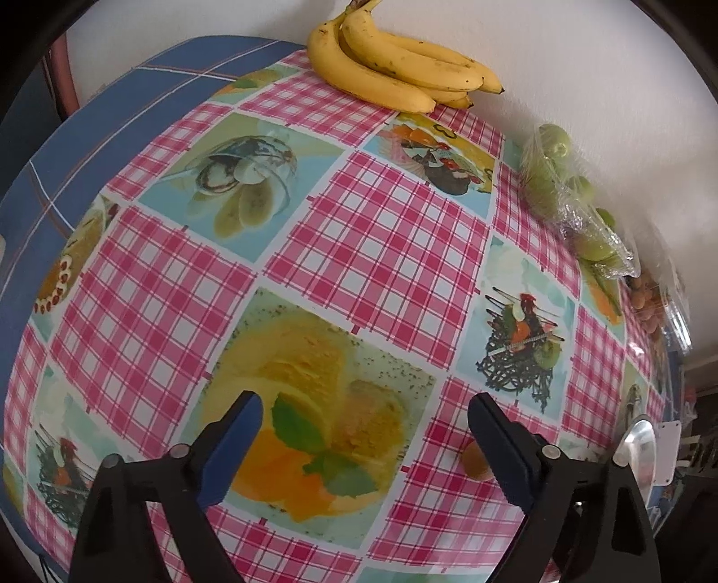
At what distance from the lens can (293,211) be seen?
0.532 ft

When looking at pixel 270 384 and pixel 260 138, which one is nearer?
pixel 270 384

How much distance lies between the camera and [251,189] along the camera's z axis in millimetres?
159

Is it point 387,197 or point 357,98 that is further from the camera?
point 357,98

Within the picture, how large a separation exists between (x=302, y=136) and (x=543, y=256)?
234 millimetres

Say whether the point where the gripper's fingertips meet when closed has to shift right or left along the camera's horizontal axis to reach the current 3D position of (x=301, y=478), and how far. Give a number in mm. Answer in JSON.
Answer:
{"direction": "left", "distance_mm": 32}

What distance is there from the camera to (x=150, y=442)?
0.342ft

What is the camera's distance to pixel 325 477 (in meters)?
0.126

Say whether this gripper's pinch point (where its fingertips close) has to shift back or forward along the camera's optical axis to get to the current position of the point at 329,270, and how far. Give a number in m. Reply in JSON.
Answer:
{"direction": "forward", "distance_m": 0.027}

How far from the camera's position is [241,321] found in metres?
0.137

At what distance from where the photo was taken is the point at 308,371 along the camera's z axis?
5.50 inches

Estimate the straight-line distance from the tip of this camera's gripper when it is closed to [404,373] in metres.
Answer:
0.032

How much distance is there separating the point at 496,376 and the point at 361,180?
0.166 metres

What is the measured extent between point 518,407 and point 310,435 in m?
0.141

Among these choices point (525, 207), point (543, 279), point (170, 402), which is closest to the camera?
point (170, 402)

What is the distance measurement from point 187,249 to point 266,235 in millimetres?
51

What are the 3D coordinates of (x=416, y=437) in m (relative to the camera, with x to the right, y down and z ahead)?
(0.030, 0.069, 0.144)

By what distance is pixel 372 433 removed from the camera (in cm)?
13.9

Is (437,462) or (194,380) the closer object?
(194,380)

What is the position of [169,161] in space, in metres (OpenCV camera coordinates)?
(-0.151, -0.120, 0.149)

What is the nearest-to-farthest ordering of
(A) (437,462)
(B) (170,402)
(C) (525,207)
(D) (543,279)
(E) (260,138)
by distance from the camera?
(B) (170,402) → (A) (437,462) → (E) (260,138) → (D) (543,279) → (C) (525,207)

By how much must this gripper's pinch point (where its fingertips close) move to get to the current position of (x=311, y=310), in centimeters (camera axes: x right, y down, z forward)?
(-2.8, -3.8, 1.8)

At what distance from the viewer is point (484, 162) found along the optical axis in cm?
23.7

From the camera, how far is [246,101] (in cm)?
18.3

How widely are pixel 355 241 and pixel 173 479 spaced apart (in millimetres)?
154

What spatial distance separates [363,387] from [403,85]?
0.271m

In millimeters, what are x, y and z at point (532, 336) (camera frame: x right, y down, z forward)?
(131, 16, 185)
